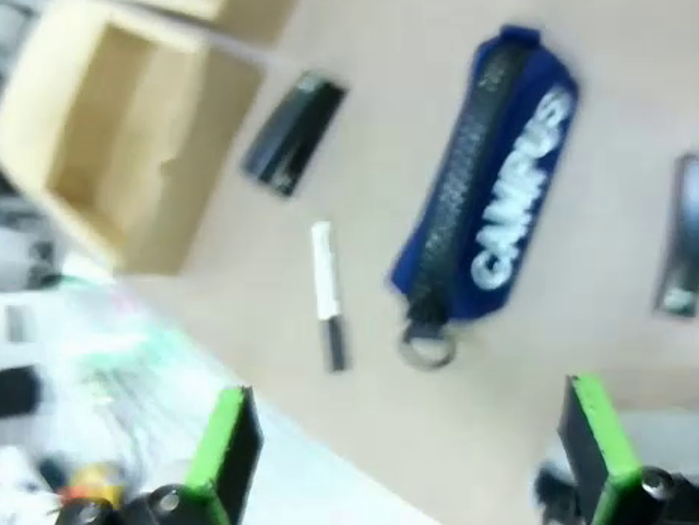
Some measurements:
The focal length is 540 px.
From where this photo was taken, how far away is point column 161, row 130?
Approximately 60.6 centimetres.
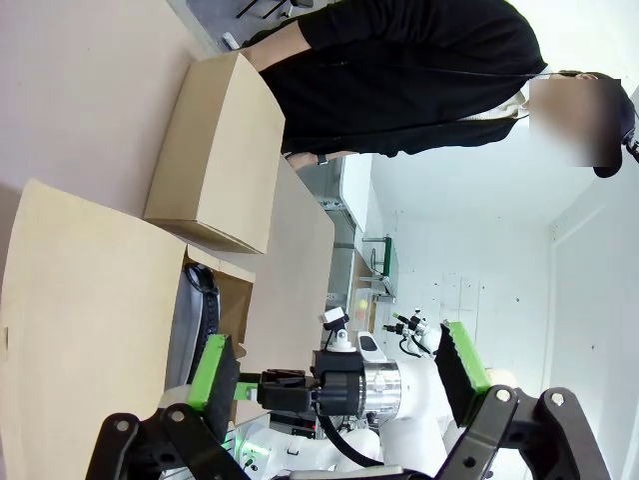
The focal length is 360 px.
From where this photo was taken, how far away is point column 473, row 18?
Approximately 58.7 centimetres.
